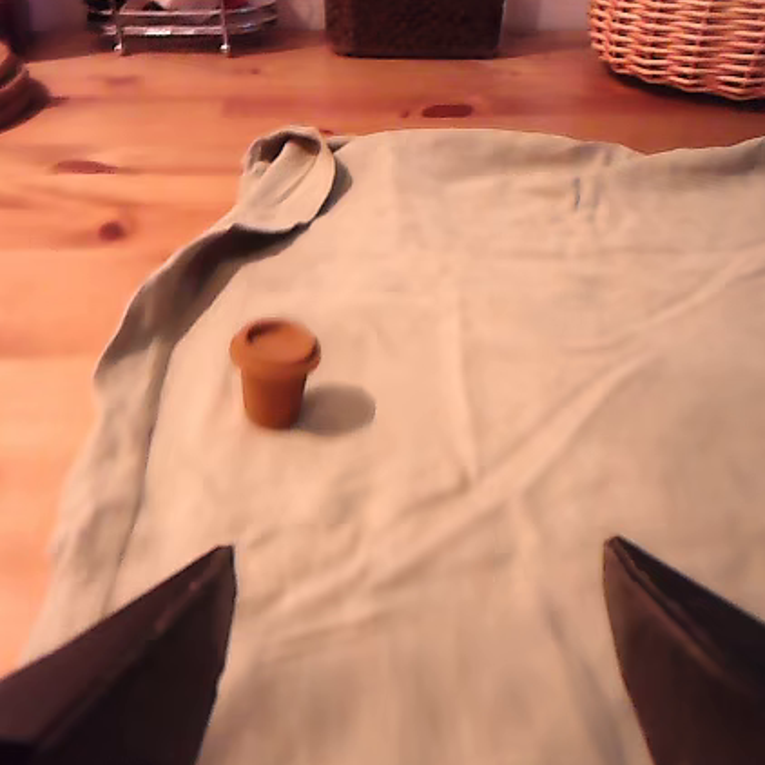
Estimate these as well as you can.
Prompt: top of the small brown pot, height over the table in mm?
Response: It reaches 32mm.

